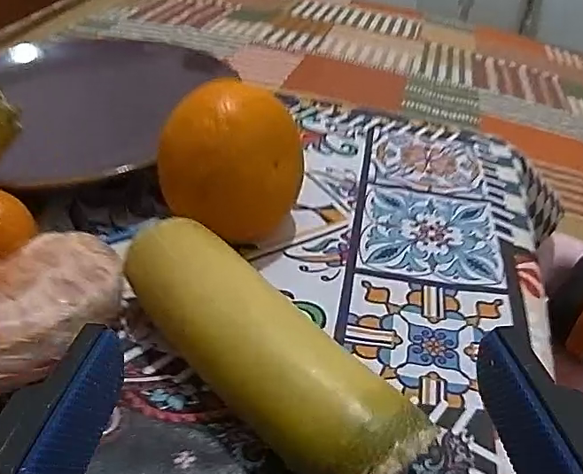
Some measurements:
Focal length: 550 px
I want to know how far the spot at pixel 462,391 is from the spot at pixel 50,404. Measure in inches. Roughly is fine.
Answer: 5 inches
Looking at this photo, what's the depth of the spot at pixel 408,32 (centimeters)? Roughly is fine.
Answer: 108 centimeters
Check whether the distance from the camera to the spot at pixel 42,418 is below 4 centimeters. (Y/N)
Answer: N
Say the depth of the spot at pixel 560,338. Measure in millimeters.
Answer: 354 millimeters
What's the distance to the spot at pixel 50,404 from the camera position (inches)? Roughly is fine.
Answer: 3 inches
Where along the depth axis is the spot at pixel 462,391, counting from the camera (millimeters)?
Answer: 173 millimeters
